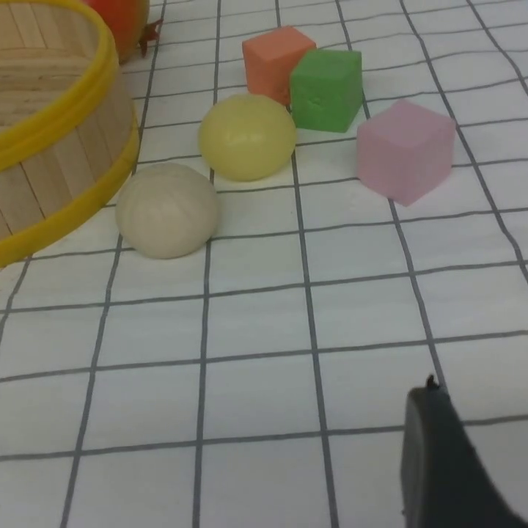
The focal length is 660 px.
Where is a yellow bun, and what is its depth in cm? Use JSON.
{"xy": [248, 137], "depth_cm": 35.9}
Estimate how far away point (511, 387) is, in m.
0.258
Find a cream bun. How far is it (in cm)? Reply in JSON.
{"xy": [167, 210], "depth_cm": 32.4}
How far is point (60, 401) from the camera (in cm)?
27.9
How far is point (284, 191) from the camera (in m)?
0.366
